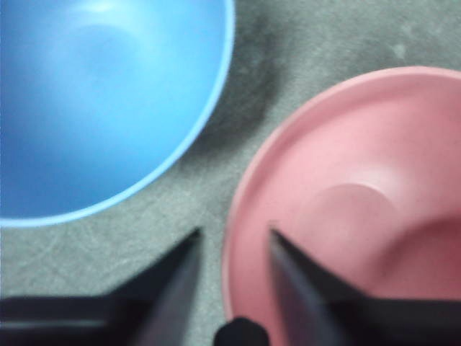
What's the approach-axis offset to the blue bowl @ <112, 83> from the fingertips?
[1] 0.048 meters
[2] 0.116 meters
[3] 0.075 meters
[3] 0.075 meters
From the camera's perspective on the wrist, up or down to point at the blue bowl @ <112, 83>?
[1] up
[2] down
[1] up
